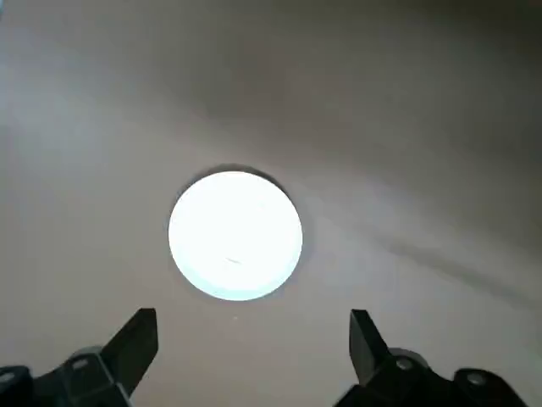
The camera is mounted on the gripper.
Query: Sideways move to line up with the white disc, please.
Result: 0.049m to the left
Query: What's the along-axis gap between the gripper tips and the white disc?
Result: 0.307m
